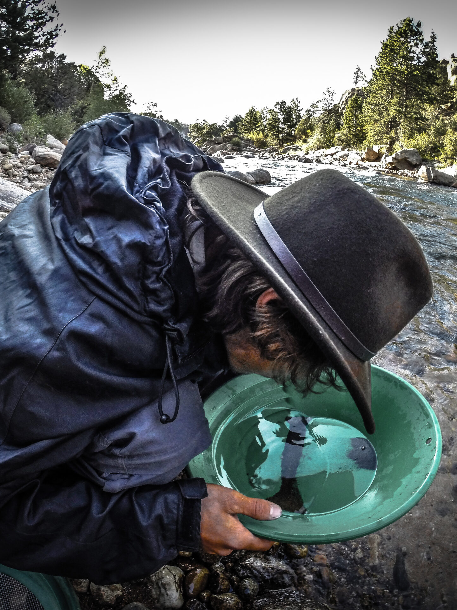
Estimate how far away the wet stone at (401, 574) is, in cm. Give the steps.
Edges: (398, 552), (404, 591)
Physical size ~ 13.5 cm
Size in the image = sqrt((404 - 398)**2 + (591 - 552)**2) = 39 px
Focal length ~ 430 px
Depth = focal length * physical size / size in the image = 430 * 13.5 / 39 = 148.8 cm
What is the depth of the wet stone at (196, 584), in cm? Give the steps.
Edges: (196, 568), (196, 597)
Physical size ~ 9.0 cm
Size in the image = 597 - 568 = 29 px
Depth = focal length * physical size / size in the image = 430 * 9.0 / 29 = 133.4 cm
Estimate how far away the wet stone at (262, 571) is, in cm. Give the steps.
Edges: (241, 562), (291, 584)
Physical size ~ 18.5 cm
Size in the image = sqrt((291 - 241)**2 + (584 - 562)**2) = 55 px
Depth = focal length * physical size / size in the image = 430 * 18.5 / 55 = 144.6 cm
